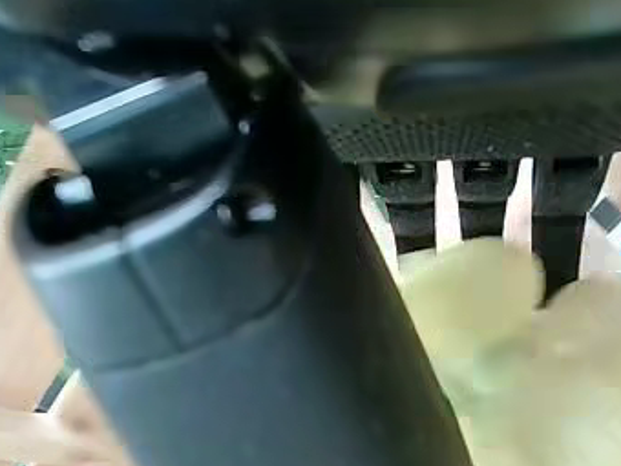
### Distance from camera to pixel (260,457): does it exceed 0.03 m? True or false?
true

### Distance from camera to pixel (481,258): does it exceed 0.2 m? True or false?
false

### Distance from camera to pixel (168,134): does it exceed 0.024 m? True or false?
true

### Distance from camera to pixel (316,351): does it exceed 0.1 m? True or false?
false

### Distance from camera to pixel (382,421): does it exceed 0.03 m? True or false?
true

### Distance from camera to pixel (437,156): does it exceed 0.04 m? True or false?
true

